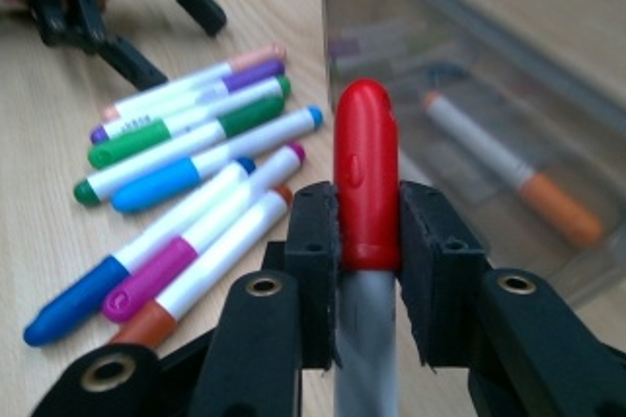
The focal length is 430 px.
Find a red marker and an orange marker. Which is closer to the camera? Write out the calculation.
Red marker: at (367, 180), depth ≈ 10.9 cm
Orange marker: at (556, 207), depth ≈ 15.6 cm
Compare the depths: 10.9 < 15.6
Answer: red marker
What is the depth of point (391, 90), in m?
0.209
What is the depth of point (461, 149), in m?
0.188
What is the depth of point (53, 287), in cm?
20.7
